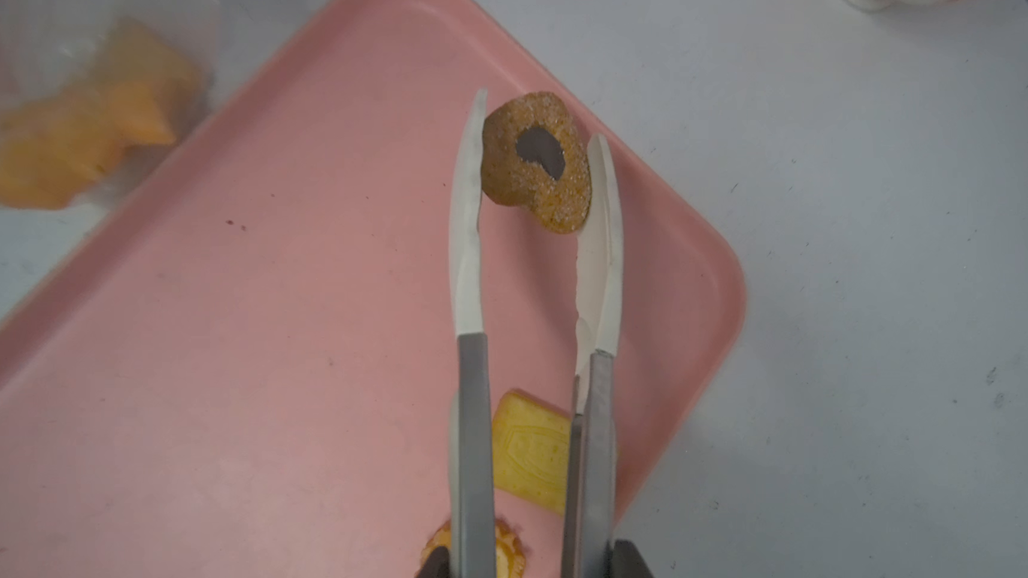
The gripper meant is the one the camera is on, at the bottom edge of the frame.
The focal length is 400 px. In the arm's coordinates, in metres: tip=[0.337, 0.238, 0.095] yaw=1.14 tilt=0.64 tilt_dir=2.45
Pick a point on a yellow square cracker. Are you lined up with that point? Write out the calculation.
Yellow square cracker: pixel (531, 452)
Spot straight below the gripper: (522, 572)
Offset right in the image ≈ 0.019 m
Offset up in the image ≈ 0.020 m
Image right, in the arm's axes = (cos(yaw), sin(yaw)) = (cos(1.14), sin(1.14)) = (0.418, 0.909)
Image up, in the arm's axes = (-sin(yaw), cos(yaw)) = (-0.909, 0.418)
Move = offset right * image right + offset up * image up = 0.019 * (0.418, 0.909) + 0.020 * (-0.909, 0.418) = (-0.010, 0.026) m
New position = tip + move = (0.337, 0.238) + (-0.010, 0.026) = (0.327, 0.264) m
Length of the move = sqrt((-0.010)^2 + 0.026^2) = 0.028 m
Lined up (within 0.02 m)? 0.028 >= 0.02, so no
